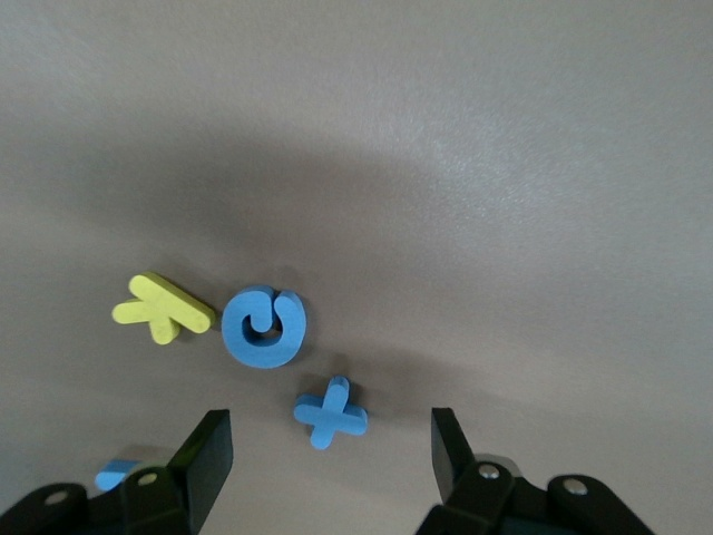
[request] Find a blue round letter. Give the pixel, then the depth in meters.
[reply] [262, 326], 0.164 m
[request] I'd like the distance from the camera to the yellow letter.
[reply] Its depth is about 0.162 m.
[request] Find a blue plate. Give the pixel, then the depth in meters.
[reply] No blue plate in view, so I can't say.
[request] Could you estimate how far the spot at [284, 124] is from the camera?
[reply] Maybe 0.154 m.
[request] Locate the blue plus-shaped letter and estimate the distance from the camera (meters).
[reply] [330, 411], 0.171 m
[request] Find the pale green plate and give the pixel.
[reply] I'd need a view that shows the pale green plate, and this one doesn't.
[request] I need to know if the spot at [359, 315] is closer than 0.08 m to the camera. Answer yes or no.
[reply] No.
